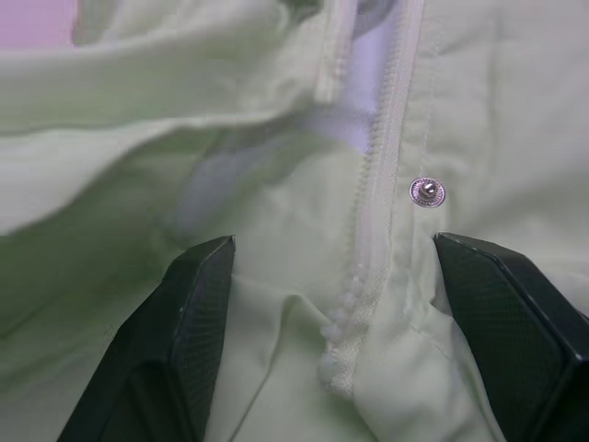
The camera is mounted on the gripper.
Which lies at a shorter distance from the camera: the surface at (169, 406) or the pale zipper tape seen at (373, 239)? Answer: The surface at (169, 406) is closer to the camera.
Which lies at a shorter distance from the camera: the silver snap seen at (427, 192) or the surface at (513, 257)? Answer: The surface at (513, 257) is closer to the camera.
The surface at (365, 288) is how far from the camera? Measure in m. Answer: 0.084 meters.
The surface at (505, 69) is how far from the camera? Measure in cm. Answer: The depth is 10.9 centimeters.
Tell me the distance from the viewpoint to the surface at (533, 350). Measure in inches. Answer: About 2.5 inches.
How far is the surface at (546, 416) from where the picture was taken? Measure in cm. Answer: Somewhere near 6.2 centimeters.
